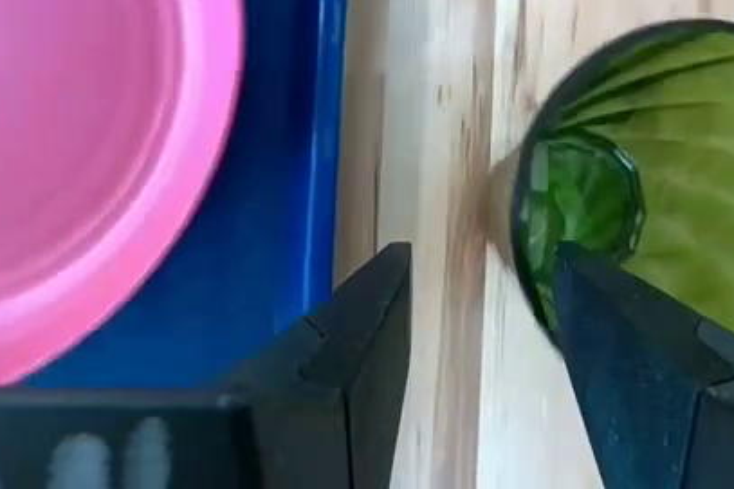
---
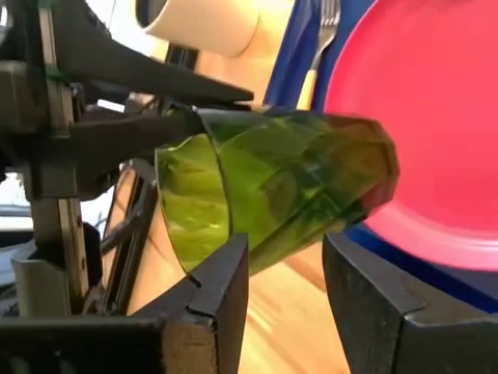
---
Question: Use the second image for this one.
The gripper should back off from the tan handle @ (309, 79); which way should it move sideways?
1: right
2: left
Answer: 2

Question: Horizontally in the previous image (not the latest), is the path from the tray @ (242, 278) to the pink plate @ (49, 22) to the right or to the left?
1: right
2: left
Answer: 2

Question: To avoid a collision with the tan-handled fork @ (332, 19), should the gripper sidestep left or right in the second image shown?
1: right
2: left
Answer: 2

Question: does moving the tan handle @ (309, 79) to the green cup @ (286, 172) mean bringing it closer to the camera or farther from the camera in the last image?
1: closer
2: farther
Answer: 1

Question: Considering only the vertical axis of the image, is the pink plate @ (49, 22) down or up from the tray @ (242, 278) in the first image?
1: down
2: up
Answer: 2

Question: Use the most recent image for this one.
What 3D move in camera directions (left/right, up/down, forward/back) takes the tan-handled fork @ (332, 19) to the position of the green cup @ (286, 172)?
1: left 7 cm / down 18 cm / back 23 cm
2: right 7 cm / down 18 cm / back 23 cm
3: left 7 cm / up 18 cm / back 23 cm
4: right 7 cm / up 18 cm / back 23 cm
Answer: 1

